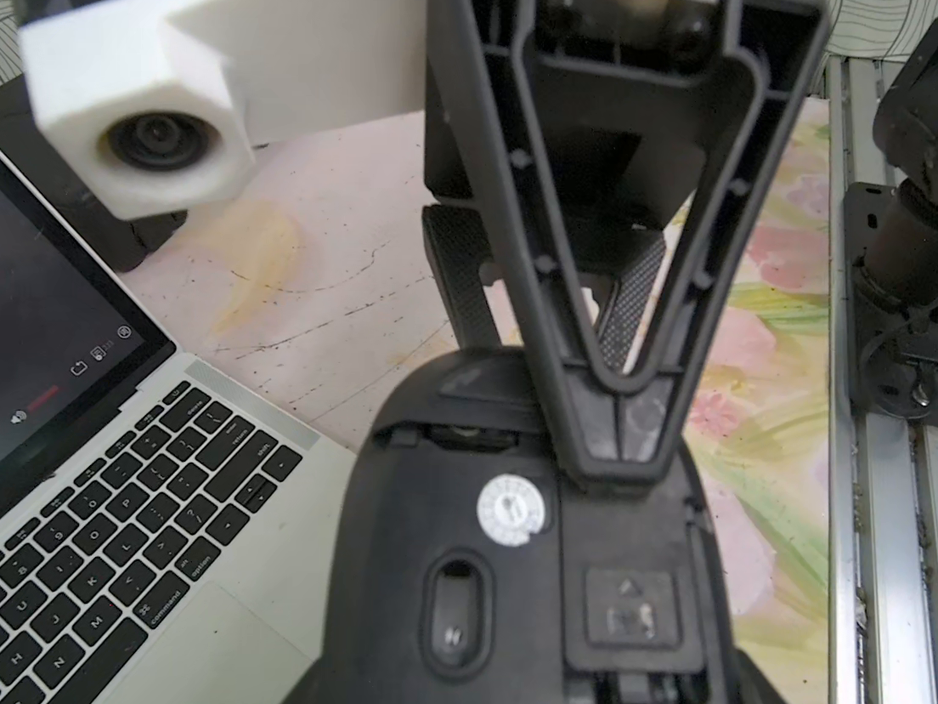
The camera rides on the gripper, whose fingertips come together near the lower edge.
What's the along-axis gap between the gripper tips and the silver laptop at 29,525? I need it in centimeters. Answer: 16.4 centimeters
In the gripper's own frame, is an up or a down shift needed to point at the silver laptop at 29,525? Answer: down
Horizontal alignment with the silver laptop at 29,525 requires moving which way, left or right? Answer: left
